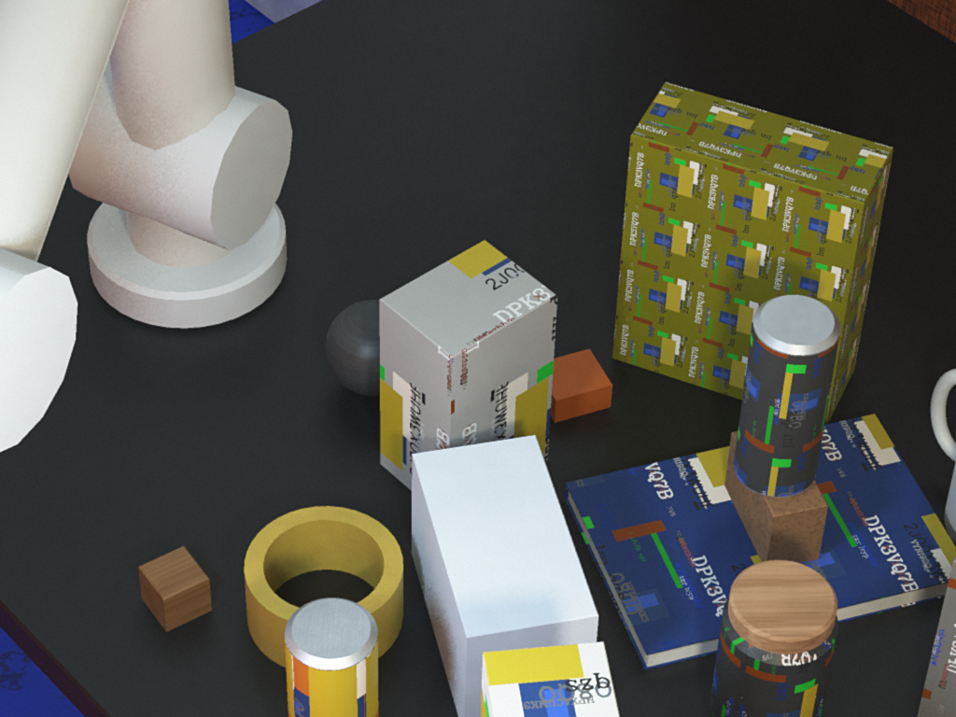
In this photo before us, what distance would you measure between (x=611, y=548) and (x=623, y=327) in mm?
193

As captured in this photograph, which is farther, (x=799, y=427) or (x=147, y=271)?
(x=147, y=271)

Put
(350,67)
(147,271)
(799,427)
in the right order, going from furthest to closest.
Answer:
1. (350,67)
2. (147,271)
3. (799,427)

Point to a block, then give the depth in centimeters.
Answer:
(578, 386), 174.6 centimeters

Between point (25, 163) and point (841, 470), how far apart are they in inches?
23.78

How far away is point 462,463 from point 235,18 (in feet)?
6.695

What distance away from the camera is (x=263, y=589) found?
1573 millimetres

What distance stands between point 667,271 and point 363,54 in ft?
1.426

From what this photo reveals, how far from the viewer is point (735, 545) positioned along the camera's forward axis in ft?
5.417

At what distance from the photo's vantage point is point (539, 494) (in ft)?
5.156

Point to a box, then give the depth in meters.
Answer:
[740, 234], 1.671 meters

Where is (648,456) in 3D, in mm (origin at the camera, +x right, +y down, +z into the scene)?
(116, 67, 1729)

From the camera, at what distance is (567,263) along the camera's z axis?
73.57 inches

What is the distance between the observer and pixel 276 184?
71.07 inches

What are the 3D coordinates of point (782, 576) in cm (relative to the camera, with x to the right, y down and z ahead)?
(17.8, 12.7, 147.9)

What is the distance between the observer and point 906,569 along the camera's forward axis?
1639 millimetres

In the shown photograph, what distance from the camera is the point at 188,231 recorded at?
1.754 m

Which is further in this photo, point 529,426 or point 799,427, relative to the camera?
point 529,426

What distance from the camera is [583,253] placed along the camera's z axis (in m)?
1.877
